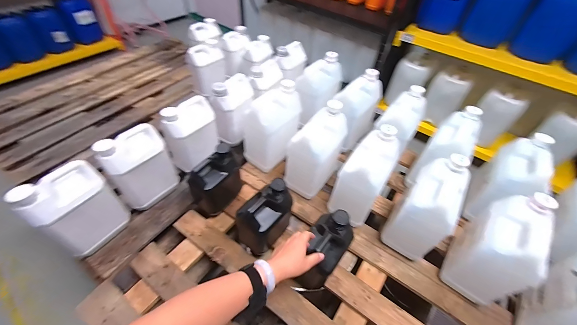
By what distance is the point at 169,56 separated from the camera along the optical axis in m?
1.603

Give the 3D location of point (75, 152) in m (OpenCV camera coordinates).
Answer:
(-0.870, -0.039, 1.025)

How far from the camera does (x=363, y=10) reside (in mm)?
2076

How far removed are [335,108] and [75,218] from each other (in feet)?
2.466

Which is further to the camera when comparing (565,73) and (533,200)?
(565,73)

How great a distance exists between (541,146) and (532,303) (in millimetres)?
439

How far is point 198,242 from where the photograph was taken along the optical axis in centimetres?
76.4

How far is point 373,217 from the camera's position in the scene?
1.040m

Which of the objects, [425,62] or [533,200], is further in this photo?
[425,62]

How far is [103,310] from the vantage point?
25.04 inches

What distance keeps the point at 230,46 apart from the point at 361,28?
144.3 centimetres

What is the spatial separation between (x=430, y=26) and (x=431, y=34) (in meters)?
0.054

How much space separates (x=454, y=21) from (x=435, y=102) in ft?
1.713

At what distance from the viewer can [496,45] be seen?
1.674 meters

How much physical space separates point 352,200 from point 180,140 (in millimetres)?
556

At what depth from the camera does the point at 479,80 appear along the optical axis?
188.4cm

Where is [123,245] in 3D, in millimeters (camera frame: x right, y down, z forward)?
(-488, 245, 743)

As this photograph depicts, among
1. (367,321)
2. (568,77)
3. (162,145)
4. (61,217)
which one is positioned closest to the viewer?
(61,217)

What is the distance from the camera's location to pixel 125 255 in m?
0.728

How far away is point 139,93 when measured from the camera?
4.176 ft

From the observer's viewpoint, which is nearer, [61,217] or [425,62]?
[61,217]

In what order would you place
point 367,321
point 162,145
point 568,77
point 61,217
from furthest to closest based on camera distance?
point 568,77 → point 162,145 → point 367,321 → point 61,217

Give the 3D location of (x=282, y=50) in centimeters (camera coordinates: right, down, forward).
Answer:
(-2.7, -49.2, 110.5)
